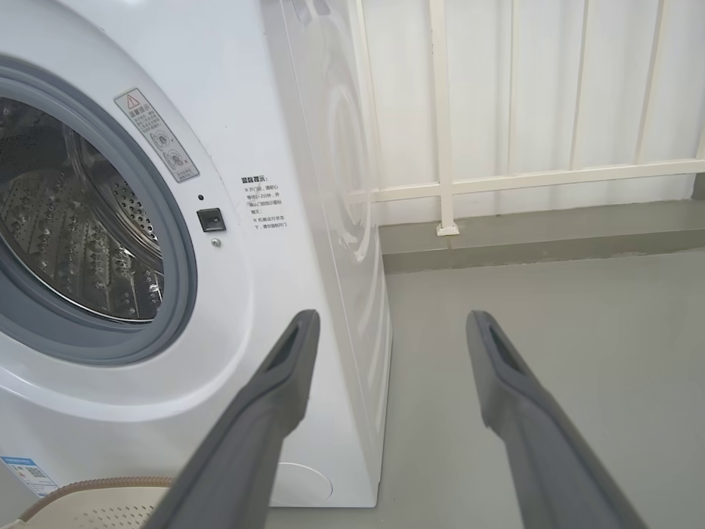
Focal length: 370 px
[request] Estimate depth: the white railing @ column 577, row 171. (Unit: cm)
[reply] 99.4
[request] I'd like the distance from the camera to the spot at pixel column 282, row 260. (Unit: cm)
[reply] 33.0
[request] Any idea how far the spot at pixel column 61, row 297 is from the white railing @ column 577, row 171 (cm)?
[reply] 116.3
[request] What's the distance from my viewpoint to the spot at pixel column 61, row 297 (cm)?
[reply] 51.3
